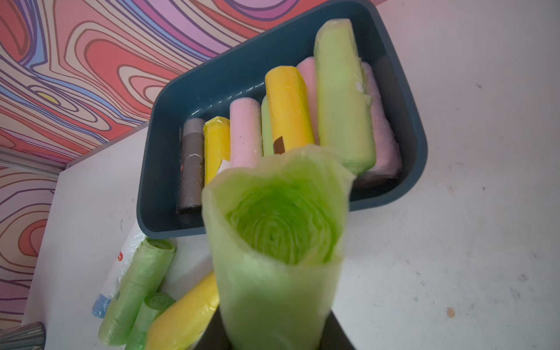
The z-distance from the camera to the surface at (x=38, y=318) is 42.2 centimetres.
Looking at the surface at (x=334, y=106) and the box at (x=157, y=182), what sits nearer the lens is the surface at (x=334, y=106).
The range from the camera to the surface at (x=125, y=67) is 38.0 centimetres.
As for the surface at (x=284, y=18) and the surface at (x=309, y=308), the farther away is the surface at (x=284, y=18).
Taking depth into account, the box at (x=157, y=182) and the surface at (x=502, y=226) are 42.5 centimetres apart.
